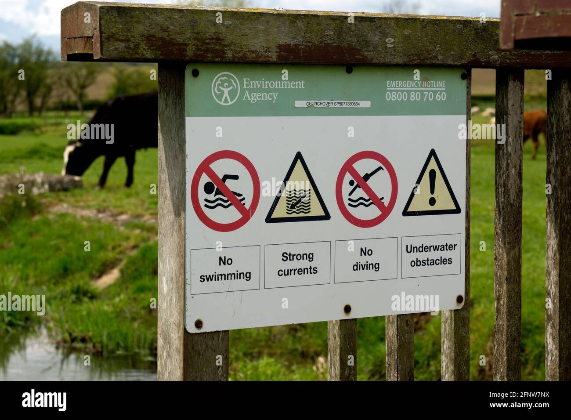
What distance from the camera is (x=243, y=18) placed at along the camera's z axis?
2441 millimetres

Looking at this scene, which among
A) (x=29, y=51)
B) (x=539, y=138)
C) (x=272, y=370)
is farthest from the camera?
(x=29, y=51)

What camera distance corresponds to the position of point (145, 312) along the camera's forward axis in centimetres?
880

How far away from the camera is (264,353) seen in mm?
7699

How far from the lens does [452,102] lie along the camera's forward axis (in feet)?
9.45

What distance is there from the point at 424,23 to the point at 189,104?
2.92 ft

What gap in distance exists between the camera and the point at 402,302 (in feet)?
9.30

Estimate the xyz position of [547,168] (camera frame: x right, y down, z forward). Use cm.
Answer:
(102, -16, 305)

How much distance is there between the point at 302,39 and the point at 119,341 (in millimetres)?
6140

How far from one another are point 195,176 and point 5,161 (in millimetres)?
17537

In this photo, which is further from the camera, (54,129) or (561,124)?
(54,129)

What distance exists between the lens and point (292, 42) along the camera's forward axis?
98.9 inches

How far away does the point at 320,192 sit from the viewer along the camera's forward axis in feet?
8.71

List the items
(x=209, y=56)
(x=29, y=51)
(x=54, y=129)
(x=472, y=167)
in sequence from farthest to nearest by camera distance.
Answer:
(x=29, y=51) > (x=54, y=129) > (x=472, y=167) > (x=209, y=56)

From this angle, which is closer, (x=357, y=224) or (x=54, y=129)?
(x=357, y=224)

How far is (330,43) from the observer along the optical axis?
2568 millimetres

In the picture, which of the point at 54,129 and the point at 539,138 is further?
the point at 54,129

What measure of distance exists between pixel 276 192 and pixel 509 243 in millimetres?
995

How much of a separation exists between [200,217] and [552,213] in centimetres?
146

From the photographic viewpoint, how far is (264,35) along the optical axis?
247 cm

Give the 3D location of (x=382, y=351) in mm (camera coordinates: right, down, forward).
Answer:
(859, 1257, 6945)

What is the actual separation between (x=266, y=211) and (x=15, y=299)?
7.30 m
